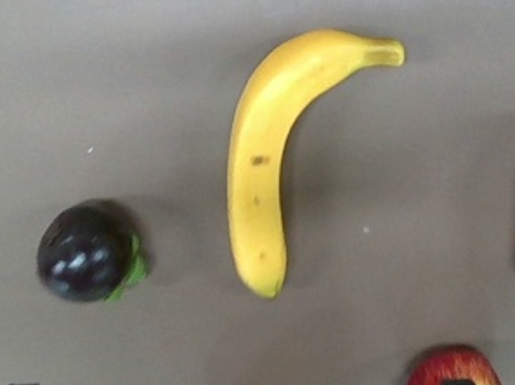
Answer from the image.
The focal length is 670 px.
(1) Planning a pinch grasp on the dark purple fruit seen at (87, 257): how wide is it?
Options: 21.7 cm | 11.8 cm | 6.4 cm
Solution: 6.4 cm
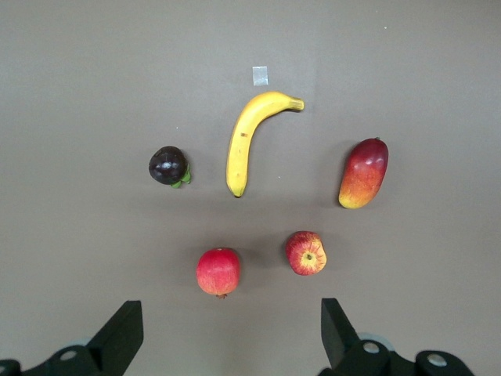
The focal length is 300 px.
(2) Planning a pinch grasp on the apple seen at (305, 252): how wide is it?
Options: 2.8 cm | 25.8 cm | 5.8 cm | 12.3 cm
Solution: 5.8 cm
